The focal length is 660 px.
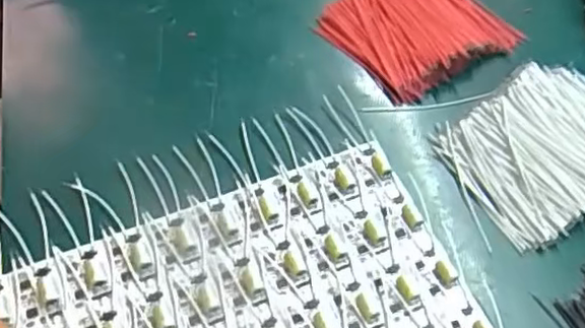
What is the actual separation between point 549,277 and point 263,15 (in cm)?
24.2

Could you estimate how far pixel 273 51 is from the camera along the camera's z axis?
1.366ft

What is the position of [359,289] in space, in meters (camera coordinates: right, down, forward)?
(0.033, 0.062, 0.324)

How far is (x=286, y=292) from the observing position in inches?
12.77

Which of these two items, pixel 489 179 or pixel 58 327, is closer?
pixel 58 327

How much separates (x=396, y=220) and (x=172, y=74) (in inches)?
6.51

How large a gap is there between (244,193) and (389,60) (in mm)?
122

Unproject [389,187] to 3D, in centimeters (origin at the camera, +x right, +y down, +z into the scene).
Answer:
(5.3, 1.3, 35.8)

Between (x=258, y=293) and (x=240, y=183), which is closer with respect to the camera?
(x=258, y=293)

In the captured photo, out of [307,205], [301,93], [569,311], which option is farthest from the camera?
[301,93]

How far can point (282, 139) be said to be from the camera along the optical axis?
14.93 inches

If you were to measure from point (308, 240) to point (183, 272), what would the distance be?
6.5cm

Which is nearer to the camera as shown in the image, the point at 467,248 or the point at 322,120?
the point at 467,248

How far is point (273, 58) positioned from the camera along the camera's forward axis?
0.41 meters

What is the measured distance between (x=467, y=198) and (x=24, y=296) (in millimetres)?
231

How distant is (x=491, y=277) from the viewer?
1.078ft

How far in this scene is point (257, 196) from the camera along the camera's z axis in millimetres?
357

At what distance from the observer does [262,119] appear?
15.21 inches

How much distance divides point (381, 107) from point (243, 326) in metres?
0.15

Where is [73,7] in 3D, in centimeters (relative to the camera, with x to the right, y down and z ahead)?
(-14.3, -10.2, 44.4)

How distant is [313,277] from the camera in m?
0.33

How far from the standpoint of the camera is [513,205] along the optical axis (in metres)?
0.35

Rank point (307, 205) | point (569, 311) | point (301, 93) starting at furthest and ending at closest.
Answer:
point (301, 93)
point (307, 205)
point (569, 311)
